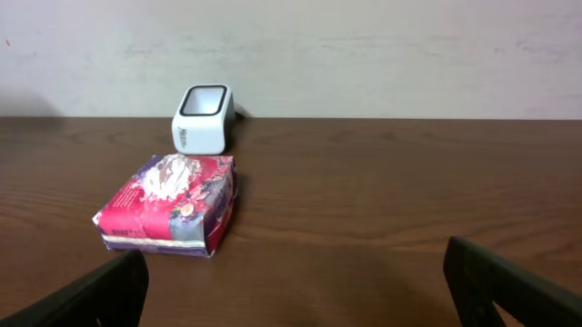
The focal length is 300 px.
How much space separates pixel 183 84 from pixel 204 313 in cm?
48.4

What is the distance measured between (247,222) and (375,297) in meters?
0.163

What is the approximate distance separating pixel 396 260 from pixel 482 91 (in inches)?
16.94

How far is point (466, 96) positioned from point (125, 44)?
0.674m

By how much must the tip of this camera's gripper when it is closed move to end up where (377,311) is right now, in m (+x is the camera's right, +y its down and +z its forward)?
(0.077, 0.093, 0.157)

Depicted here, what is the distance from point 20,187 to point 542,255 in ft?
2.224

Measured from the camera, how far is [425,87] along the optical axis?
55.9 centimetres

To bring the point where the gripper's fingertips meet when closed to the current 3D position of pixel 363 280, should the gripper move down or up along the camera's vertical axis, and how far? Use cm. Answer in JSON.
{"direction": "down", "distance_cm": 7.7}

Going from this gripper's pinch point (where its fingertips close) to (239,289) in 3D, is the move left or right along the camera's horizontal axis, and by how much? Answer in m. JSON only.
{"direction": "left", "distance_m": 0.046}

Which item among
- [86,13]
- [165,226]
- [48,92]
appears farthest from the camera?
[48,92]

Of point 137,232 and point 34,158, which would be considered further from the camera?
point 34,158

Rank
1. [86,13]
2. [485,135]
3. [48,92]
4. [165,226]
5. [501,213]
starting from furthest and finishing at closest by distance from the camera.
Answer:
1. [48,92]
2. [86,13]
3. [485,135]
4. [501,213]
5. [165,226]

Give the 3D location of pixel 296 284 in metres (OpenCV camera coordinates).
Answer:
(0.008, 0.116, 0.278)

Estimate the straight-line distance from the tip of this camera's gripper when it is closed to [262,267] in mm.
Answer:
217

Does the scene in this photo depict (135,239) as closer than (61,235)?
Yes

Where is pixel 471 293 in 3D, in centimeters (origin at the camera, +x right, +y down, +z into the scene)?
(5.1, 3.7, 8.2)

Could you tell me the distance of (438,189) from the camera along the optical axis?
393 millimetres

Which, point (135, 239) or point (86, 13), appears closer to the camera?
point (135, 239)

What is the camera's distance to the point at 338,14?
1.679 ft

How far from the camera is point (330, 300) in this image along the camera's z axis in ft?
0.862

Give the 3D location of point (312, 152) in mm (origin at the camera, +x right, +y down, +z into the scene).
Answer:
(40, -17, 493)

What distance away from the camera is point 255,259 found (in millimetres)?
306

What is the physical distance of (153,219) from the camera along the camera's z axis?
0.948ft

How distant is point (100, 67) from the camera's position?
24.22 inches

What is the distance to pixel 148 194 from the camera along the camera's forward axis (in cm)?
31.0

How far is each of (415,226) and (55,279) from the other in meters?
0.384

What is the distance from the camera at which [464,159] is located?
1.487ft
